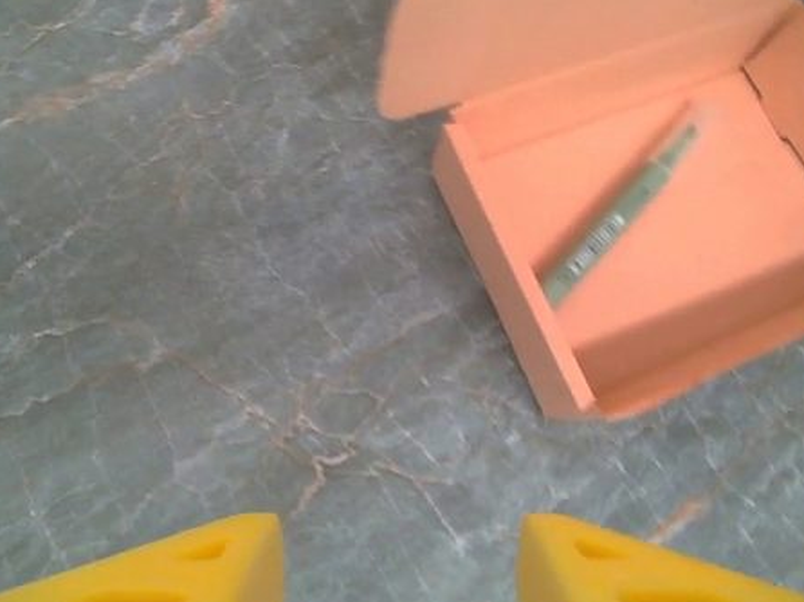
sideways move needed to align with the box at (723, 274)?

My estimate is 12.5 cm to the right.

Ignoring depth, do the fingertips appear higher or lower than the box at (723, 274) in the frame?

In the frame, the fingertips appear lower than the box at (723, 274).

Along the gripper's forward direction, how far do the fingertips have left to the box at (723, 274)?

About 18.0 cm along the axis.

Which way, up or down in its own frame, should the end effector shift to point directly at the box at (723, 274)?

It's down.

